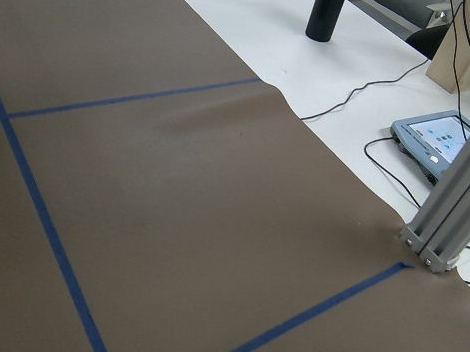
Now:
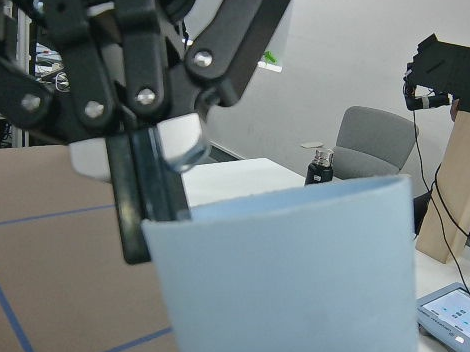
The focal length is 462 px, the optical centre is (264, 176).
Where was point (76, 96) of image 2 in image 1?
out of view
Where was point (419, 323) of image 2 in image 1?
[398, 138]
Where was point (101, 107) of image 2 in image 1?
out of view
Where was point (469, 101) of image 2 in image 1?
out of view
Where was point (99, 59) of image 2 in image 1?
out of view
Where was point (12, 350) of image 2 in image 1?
out of view
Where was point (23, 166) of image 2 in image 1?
out of view
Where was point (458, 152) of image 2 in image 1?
out of view
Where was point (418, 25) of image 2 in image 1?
out of view
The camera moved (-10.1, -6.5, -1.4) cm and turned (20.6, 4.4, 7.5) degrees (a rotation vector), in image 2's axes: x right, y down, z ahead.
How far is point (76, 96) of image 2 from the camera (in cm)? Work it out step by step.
In image 1: out of view, so can't triangulate
Depth by eye ≈ 17.2 cm
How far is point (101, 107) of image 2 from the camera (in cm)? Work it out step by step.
In image 1: out of view, so can't triangulate
Depth by eye ≈ 16.9 cm
